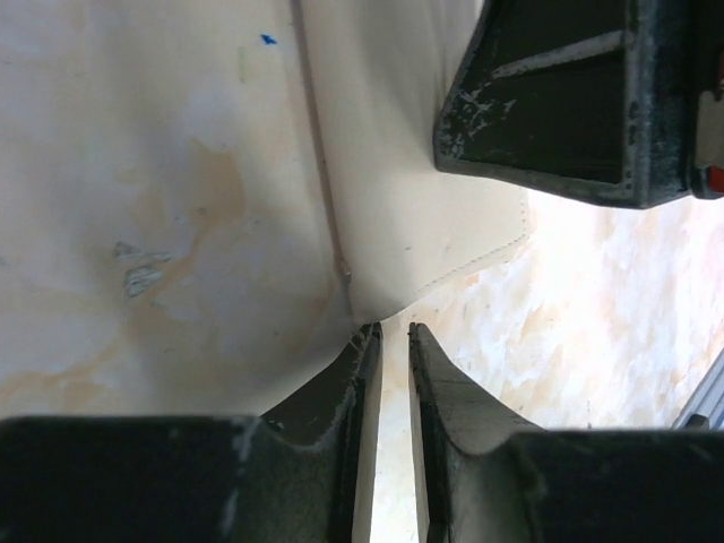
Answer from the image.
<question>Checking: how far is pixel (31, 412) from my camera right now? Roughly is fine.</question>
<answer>Roughly 0.10 metres.</answer>
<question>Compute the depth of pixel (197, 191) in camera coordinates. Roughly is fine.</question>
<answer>Roughly 0.11 metres.</answer>
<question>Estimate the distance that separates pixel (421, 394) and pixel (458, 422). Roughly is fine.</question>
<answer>Roughly 0.02 metres.</answer>
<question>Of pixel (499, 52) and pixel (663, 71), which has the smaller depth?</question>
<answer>Pixel (663, 71).</answer>
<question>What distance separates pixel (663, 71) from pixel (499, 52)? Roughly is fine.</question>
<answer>Roughly 0.05 metres.</answer>
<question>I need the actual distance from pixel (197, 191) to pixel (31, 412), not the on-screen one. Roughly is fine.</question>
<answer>Roughly 0.06 metres.</answer>
